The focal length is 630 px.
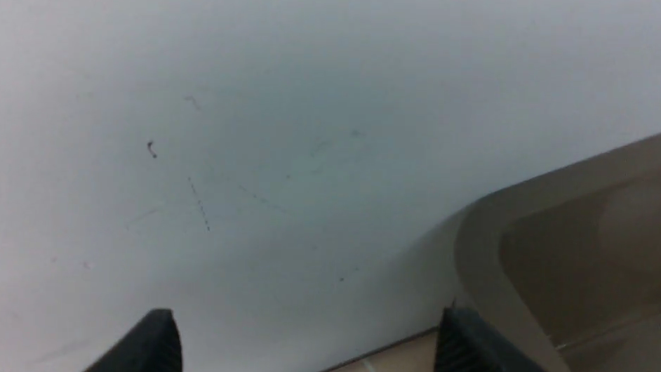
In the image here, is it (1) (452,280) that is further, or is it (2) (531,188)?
(1) (452,280)

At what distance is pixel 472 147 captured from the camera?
8.19 inches

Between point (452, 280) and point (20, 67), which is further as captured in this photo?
point (452, 280)

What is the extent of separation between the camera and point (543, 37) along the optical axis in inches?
7.22

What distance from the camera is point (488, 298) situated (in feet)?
0.70

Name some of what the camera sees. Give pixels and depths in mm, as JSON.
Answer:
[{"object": "box", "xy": [475, 244], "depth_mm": 225}]

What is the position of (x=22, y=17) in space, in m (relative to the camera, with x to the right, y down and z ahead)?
(-0.060, -0.033, 0.122)

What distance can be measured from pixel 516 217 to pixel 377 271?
54 mm

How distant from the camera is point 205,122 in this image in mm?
158

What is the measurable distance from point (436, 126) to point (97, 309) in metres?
0.12

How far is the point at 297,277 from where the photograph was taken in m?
0.23

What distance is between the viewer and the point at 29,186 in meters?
0.15

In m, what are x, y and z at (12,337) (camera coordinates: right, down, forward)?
(-0.098, 0.046, 0.190)

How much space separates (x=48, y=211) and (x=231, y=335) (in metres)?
0.10

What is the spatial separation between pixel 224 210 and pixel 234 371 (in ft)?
0.33

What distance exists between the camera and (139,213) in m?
0.17

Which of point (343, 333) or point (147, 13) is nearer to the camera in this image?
point (147, 13)

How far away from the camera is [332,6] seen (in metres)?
0.15
